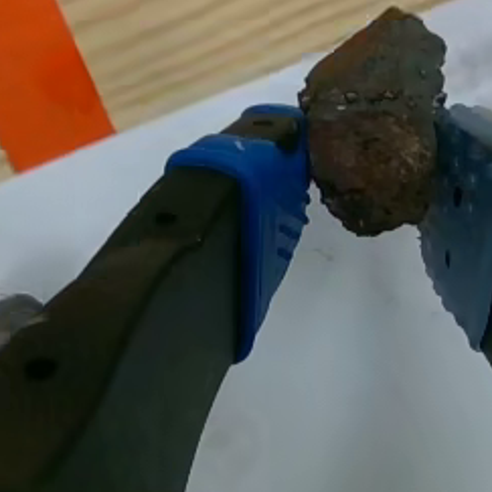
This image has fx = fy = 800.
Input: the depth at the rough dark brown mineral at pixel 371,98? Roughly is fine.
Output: 14 cm
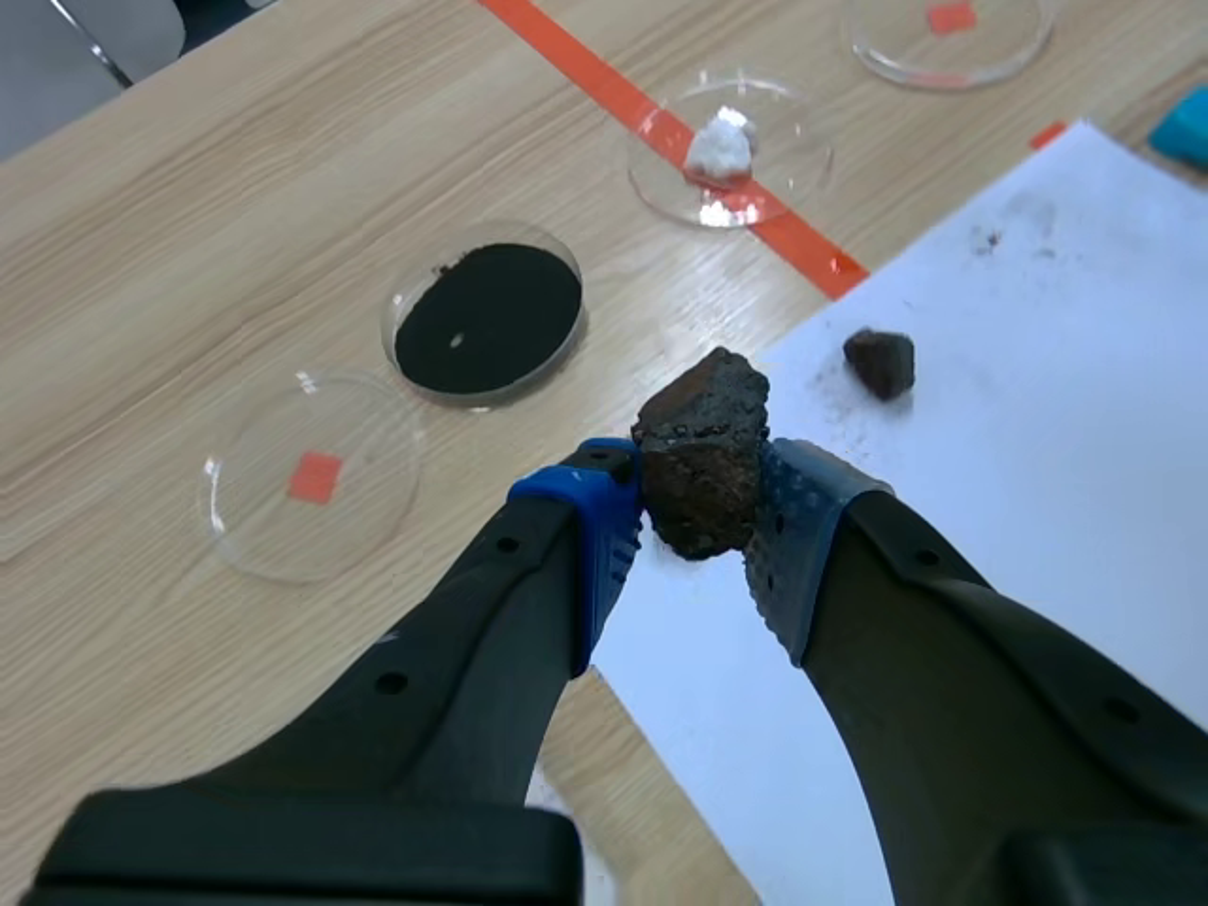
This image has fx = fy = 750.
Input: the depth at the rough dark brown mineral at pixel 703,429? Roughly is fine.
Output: 14 cm
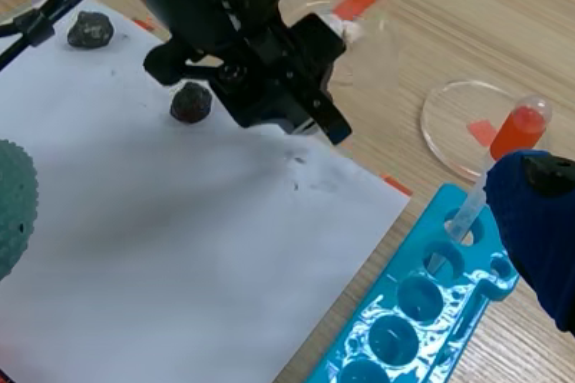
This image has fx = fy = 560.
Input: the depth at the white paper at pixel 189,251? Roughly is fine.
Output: 31 cm
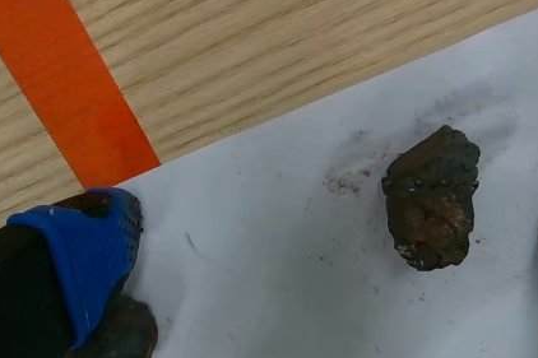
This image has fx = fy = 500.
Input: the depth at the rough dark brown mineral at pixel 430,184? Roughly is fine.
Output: 10 cm
